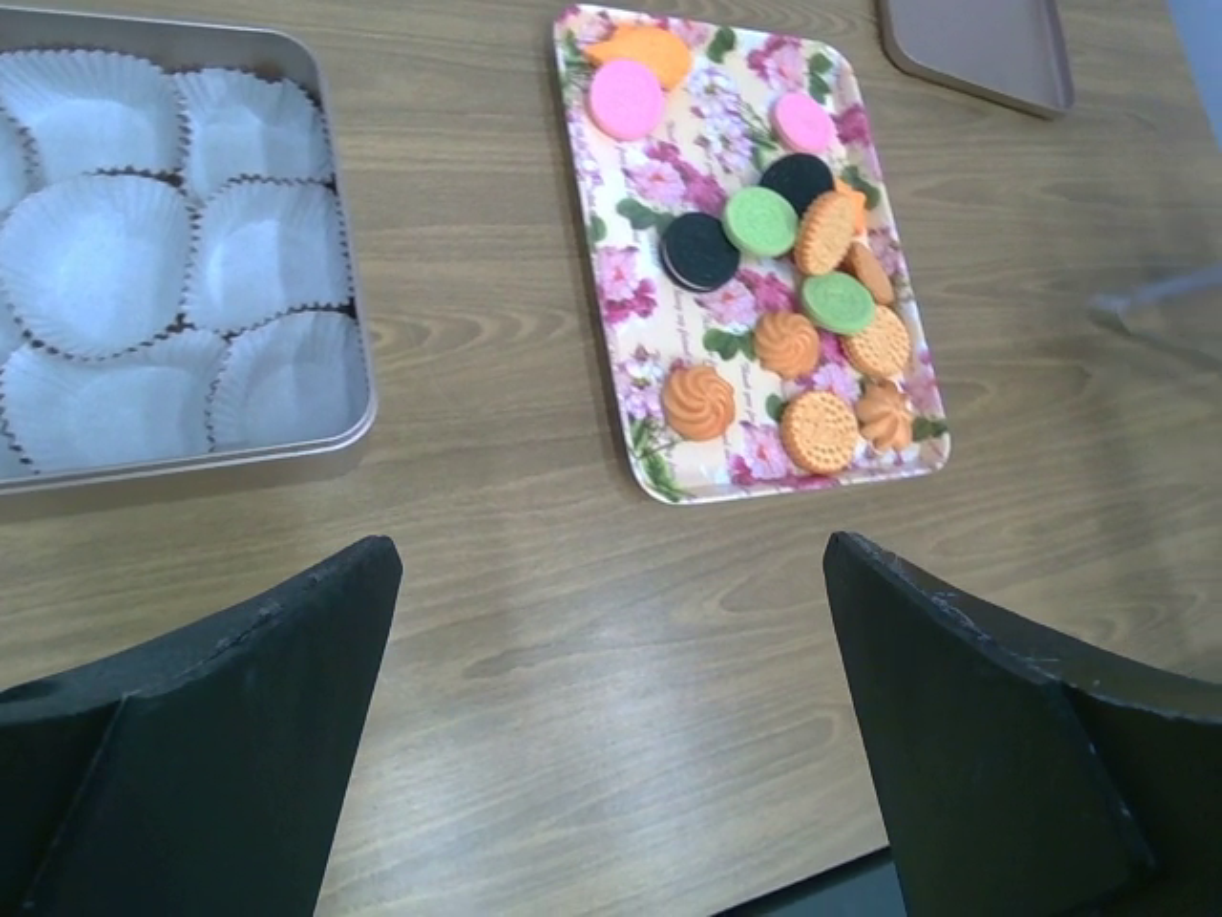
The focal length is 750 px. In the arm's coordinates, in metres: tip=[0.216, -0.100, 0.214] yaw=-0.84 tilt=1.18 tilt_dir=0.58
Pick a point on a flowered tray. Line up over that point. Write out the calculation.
Flowered tray: pixel (621, 285)
Going straight down, the gripper lands at: (451, 618)
Error right in the picture: about 0.082 m
Error up in the picture: about 0.180 m
Picture right, in the arm's axes = (cos(yaw), sin(yaw)) = (cos(-0.84), sin(-0.84)) = (0.667, -0.745)
Picture up, in the arm's axes = (-sin(yaw), cos(yaw)) = (0.745, 0.667)
Move = error right * picture right + error up * picture up = 0.082 * (0.667, -0.745) + 0.180 * (0.745, 0.667) = (0.189, 0.059) m
Target = tip + move = (0.216, -0.100) + (0.189, 0.059) = (0.405, -0.041) m
Distance to move = sqrt(0.189^2 + 0.059^2) = 0.198 m
Already lined up (within 0.02 m)? 0.198 >= 0.02, so no
